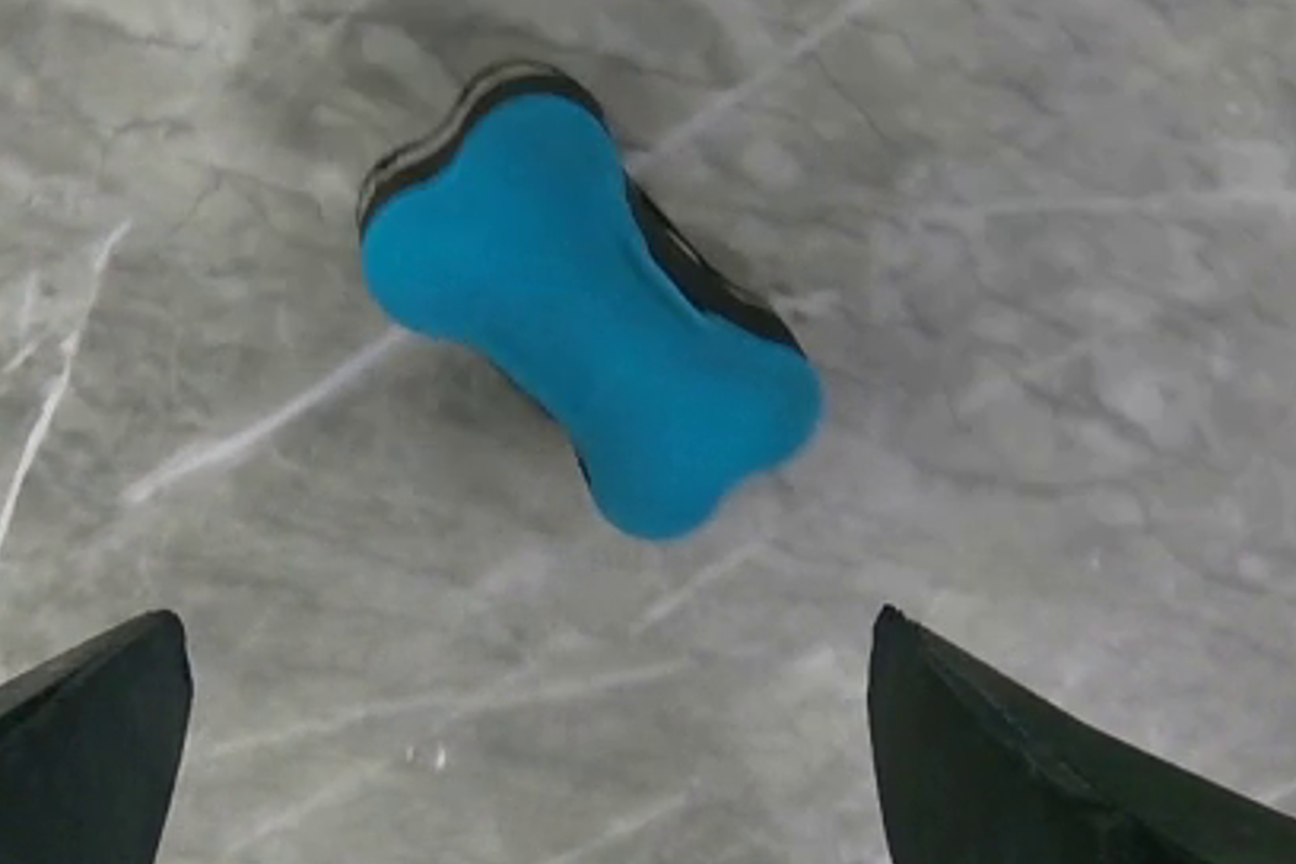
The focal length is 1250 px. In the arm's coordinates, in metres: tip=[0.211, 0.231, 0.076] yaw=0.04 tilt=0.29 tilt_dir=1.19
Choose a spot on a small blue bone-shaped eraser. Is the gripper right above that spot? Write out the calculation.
Small blue bone-shaped eraser: pixel (516, 243)
Where the gripper would land: (489, 378)
Gap right in the image ≈ 0.003 m
Gap up in the image ≈ 0.033 m
Image right, in the arm's axes = (cos(yaw), sin(yaw)) = (cos(0.04), sin(0.04)) = (0.999, 0.040)
Image up, in the arm's axes = (-sin(yaw), cos(yaw)) = (-0.040, 0.999)
Move = gap right · image right + gap up · image up = 0.003 · (0.999, 0.040) + 0.033 · (-0.040, 0.999) = (0.002, 0.033) m
New position = tip + move = (0.211, 0.231) + (0.002, 0.033) = (0.213, 0.264) m
Length of the move = √(0.002² + 0.033²) = 0.033 m
Lined up (within 0.02 m)? 0.033 ≥ 0.02, so no
